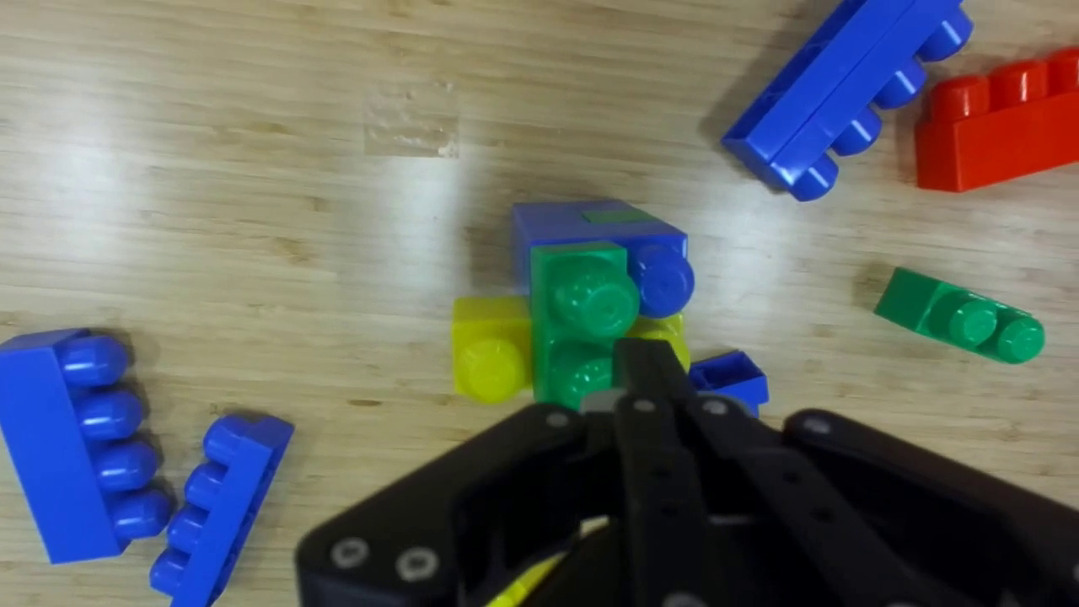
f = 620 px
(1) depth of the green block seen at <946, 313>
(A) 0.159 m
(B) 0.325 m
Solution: (B)
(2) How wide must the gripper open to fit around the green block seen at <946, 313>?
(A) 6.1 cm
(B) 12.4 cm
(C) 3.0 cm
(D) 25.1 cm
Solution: (C)
